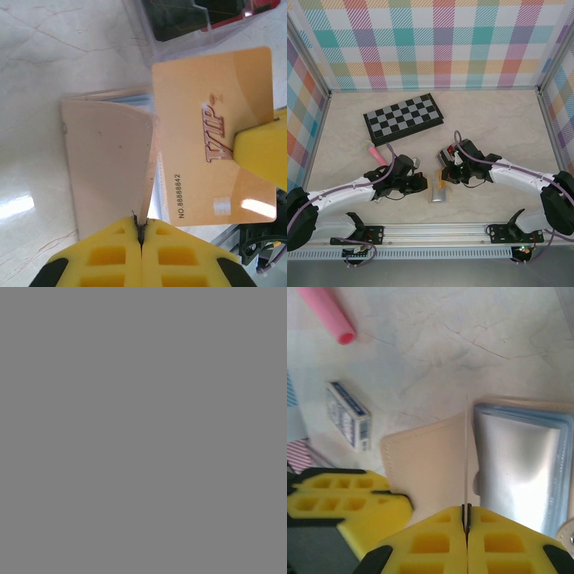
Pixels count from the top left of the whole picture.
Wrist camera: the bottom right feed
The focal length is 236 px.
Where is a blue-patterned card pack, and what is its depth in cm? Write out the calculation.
Location: (349, 415)
Edges: (326, 384), (370, 442)
Size in the image = √((370 − 326)² + (442 − 384)²) = 73 px
Physical size ≈ 9.9 cm
Distance from the camera = focal length × physical size ÷ size in the image = 236 × 9.9 ÷ 73 = 32.0 cm
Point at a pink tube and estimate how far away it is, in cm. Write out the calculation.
Location: (325, 314)
Edges: (318, 318), (336, 304)
Size in the image = √((336 − 318)² + (318 − 304)²) = 23 px
Physical size ≈ 2.5 cm
Distance from the camera = focal length × physical size ÷ size in the image = 236 × 2.5 ÷ 23 = 25.7 cm
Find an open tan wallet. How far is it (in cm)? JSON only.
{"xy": [430, 467], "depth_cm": 13.5}
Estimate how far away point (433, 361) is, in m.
0.193
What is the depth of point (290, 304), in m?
0.371
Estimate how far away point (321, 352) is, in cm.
34.6
